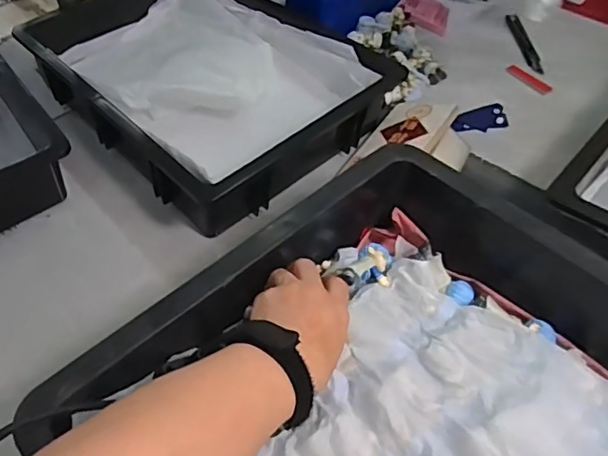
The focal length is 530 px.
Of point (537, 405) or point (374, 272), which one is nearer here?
point (537, 405)

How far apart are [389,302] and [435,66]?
418mm

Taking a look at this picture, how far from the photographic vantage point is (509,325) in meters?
0.485

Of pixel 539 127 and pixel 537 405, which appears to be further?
pixel 539 127

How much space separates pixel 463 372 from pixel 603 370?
118mm

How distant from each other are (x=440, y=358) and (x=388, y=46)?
1.659 feet

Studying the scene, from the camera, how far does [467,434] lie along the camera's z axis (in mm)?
420

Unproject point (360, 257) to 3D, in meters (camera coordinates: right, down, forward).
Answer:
(0.046, 0.025, 0.512)

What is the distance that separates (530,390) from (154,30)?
2.271ft

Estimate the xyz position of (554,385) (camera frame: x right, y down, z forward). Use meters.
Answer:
(0.176, 0.114, 0.454)

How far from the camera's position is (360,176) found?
1.605ft

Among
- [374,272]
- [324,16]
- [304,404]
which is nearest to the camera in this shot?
[304,404]

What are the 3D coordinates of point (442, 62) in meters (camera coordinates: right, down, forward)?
(0.187, -0.236, 0.796)

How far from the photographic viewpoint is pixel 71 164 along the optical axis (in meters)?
0.627

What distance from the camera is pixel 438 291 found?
506mm

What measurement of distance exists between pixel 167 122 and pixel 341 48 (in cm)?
24.0

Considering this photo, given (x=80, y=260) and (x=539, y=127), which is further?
(x=539, y=127)

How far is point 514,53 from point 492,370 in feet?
1.752

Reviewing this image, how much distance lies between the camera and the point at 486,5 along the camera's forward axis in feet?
2.887

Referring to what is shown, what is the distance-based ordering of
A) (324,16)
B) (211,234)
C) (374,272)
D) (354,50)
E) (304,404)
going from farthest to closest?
(324,16), (354,50), (211,234), (374,272), (304,404)

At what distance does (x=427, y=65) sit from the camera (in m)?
0.777

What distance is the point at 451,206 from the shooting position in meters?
0.543

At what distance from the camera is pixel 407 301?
49.1cm
